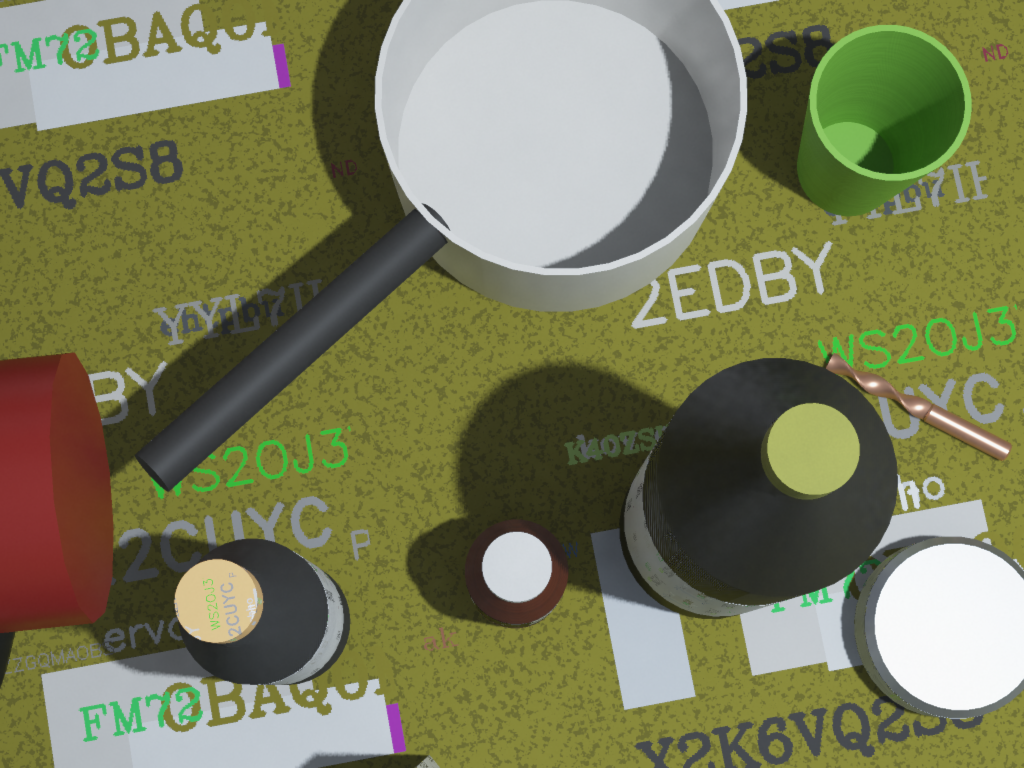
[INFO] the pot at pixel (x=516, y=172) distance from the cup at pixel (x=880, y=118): 7 inches
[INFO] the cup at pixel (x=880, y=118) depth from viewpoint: 36 inches
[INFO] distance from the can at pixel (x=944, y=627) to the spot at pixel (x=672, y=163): 10 inches
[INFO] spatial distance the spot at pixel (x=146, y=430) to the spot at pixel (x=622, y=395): 9 inches
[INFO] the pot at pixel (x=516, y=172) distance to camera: 37 inches
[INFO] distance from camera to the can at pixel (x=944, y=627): 34 inches
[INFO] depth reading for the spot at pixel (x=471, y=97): 37 inches
